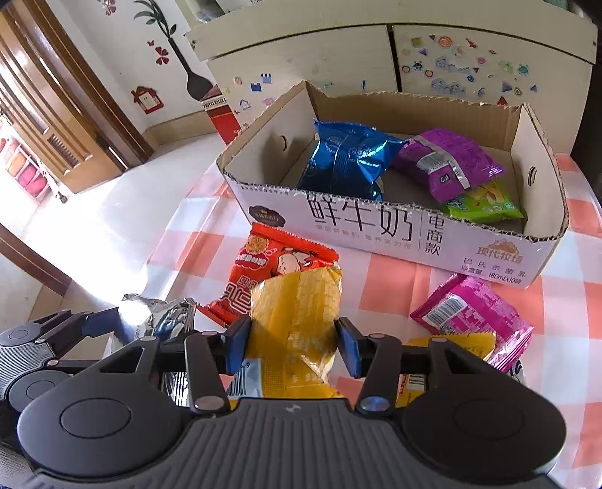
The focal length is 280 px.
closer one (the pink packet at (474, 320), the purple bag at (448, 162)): the pink packet
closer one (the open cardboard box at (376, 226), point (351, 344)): point (351, 344)
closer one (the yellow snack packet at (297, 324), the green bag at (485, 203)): the yellow snack packet
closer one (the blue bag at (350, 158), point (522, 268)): point (522, 268)
